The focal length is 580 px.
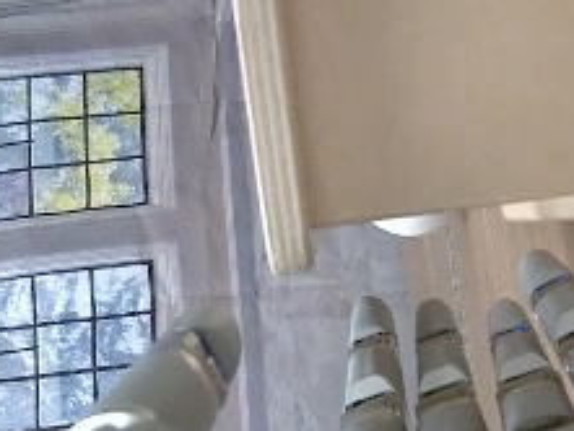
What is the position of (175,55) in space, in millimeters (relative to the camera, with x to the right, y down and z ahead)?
(-132, -177, 794)

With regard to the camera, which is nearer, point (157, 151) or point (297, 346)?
point (297, 346)

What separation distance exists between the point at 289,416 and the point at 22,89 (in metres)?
0.500

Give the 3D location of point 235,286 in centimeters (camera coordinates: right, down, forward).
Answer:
(-5.8, 8.1, 69.9)

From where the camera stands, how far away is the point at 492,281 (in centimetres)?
33.0

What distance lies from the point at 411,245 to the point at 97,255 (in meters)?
0.371

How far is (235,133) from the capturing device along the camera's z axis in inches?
29.77

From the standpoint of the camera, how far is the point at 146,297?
0.701m

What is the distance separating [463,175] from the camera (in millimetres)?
136

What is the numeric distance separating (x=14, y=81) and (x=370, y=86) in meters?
0.764

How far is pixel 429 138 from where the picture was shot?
0.137 metres

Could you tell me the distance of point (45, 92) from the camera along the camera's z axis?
797 millimetres

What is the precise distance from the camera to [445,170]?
13.7 cm

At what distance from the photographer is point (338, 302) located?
0.689m

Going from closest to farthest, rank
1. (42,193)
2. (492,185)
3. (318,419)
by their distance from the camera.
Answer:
(492,185), (318,419), (42,193)

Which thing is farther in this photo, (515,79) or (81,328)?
(81,328)

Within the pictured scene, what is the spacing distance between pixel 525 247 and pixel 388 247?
439 millimetres
